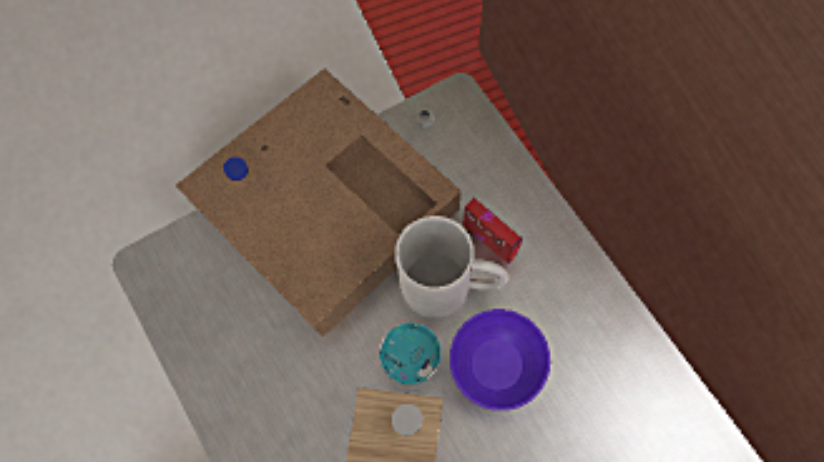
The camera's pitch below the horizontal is 69 deg.
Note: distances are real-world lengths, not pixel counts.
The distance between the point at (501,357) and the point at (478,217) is 0.144 m.
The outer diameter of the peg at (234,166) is 0.023 m.
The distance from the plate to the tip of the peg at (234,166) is 0.009 m.
